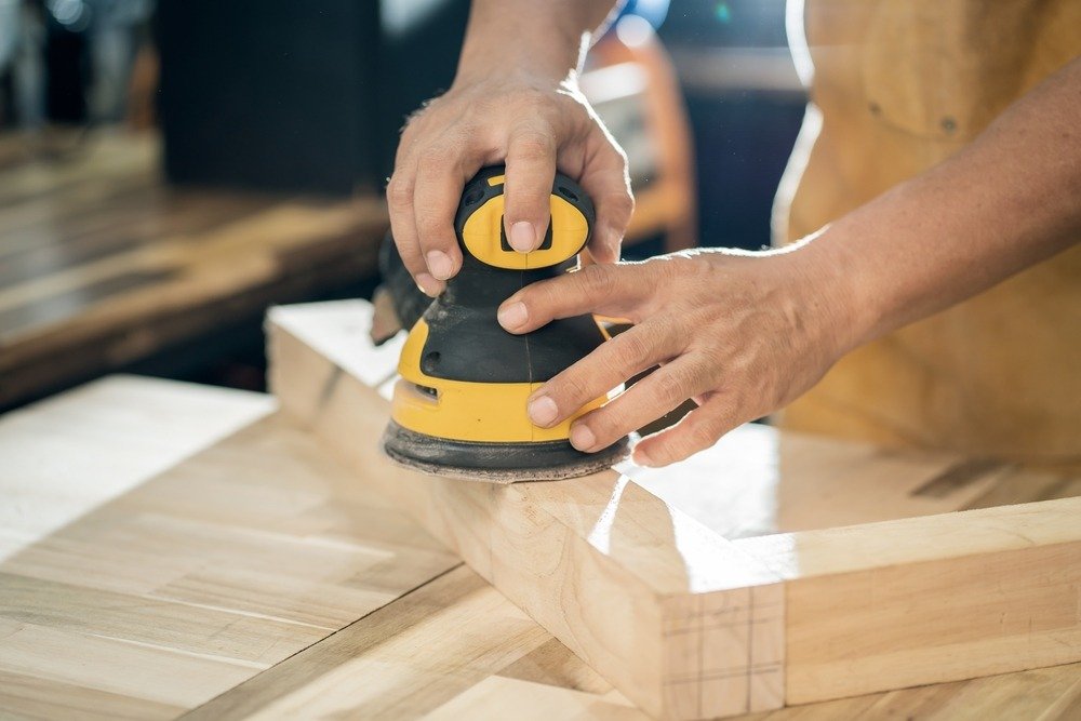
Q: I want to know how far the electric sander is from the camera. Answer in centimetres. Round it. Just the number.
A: 98
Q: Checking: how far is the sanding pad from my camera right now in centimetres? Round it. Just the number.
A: 98
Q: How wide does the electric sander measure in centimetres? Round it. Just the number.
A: 10
